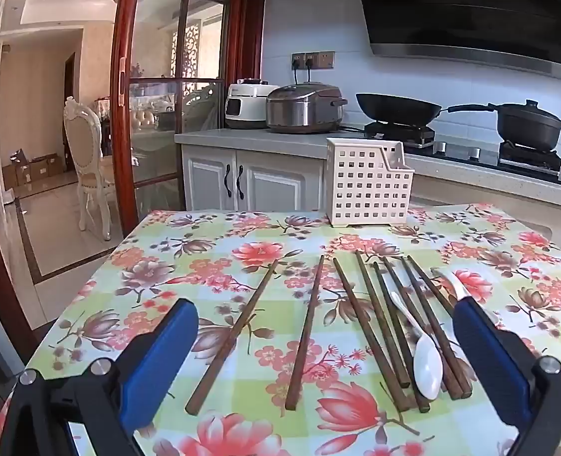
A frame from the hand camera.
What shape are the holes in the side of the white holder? The holes are square.
From the white lattice holder near (367,186), how far is the wooden chopsticks near (372,326)? 277 mm
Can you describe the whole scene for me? A table with a floral covering stands in a kitchen, with brown chopsticks, white spoons and a white holder full of square holes set out on it. Behind it is a counter with cooking appliances and dark pans on a stove. On the left, a wood-framed glass door opens toward another room with an ornate chair.
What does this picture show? It shows a robot gripper's view of chopsticks, spoons and a white holder on a flower-patterned table in a kitchen.
